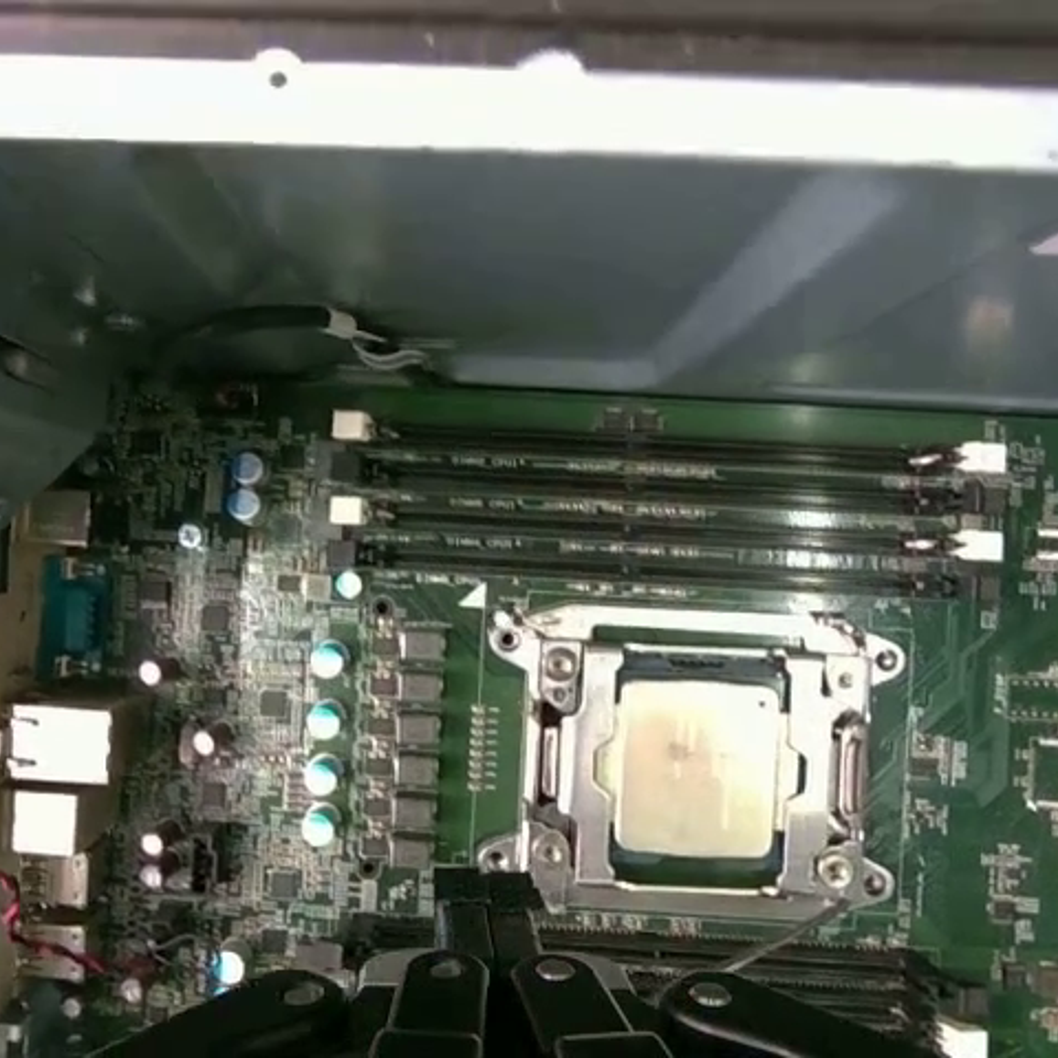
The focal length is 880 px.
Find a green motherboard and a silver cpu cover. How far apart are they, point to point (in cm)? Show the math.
Green motherboard: pixel (355, 552), depth ≈ 20.4 cm
Silver cpu cover: pixel (708, 748), depth ≈ 21.1 cm
Offset across the image ≈ 9.7 cm
Depth offset = 21.1 - 20.4 = 0.7 cm
Straight-line distance = sqrt(offset across the image^2 + depth offset^2) = sqrt(9.7^2 + 0.7^2) = 9.7 cm
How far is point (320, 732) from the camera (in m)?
0.214
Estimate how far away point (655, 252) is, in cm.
13.4
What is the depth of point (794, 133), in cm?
7.2
